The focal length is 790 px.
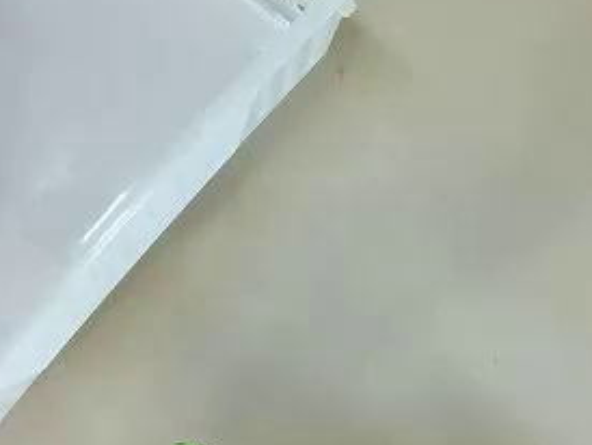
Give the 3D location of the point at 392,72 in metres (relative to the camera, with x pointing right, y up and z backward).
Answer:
(0.032, 0.050, -0.258)

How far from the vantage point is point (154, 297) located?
9.89 inches

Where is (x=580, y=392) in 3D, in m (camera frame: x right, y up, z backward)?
(0.089, -0.054, -0.234)

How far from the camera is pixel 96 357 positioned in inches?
9.77

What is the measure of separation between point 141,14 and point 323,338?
0.404ft

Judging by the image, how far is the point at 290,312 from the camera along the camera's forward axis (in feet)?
0.81

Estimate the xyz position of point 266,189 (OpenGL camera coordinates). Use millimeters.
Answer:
(-10, 11, -256)

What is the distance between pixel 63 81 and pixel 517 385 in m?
0.18

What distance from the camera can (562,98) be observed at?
0.25m

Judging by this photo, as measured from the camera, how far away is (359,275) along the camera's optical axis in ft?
0.81

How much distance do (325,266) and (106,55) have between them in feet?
0.33

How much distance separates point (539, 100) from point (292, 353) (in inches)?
4.58

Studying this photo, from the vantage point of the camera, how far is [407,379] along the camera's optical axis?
0.788 feet

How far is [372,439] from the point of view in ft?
0.78

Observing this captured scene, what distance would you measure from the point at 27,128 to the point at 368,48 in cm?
11.7

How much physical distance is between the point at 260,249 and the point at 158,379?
0.173ft

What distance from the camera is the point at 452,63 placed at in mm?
258

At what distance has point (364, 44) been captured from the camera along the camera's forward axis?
0.26 meters
